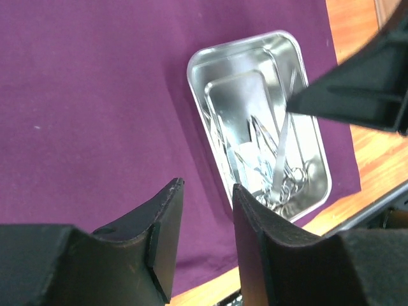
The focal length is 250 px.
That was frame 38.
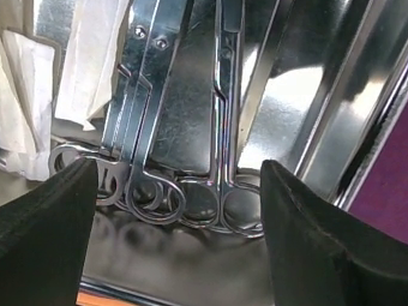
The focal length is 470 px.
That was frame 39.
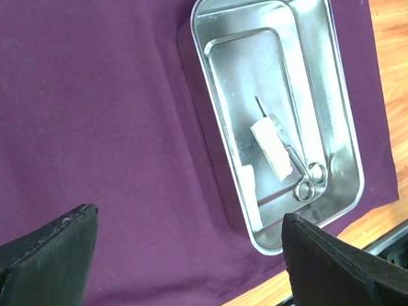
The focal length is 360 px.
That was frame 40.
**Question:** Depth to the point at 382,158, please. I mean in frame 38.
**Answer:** Its depth is about 46.4 cm.

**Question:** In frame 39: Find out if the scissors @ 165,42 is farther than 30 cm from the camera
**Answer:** no

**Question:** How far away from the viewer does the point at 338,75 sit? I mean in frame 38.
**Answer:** About 18.5 cm from the camera.

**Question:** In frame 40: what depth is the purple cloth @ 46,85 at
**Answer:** That's 27.7 cm.

